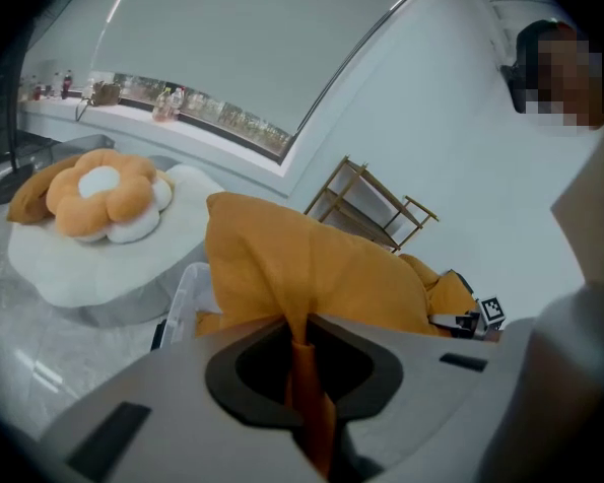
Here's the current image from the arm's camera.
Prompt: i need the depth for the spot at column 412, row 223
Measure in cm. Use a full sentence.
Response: The range from the camera to the spot at column 412, row 223 is 113.4 centimeters.

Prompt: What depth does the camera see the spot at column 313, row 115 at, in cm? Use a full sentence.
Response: From the viewpoint of this photo, the spot at column 313, row 115 is 73.9 centimeters away.

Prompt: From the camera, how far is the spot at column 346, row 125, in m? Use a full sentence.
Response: From the viewpoint of this photo, the spot at column 346, row 125 is 0.725 meters away.

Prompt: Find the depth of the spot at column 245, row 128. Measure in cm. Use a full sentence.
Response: The camera sees the spot at column 245, row 128 at a depth of 83.7 centimeters.

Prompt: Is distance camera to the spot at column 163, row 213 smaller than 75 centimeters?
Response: Yes.

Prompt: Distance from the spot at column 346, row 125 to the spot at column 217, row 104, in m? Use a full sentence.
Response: The distance of the spot at column 217, row 104 from the spot at column 346, row 125 is about 0.821 meters.

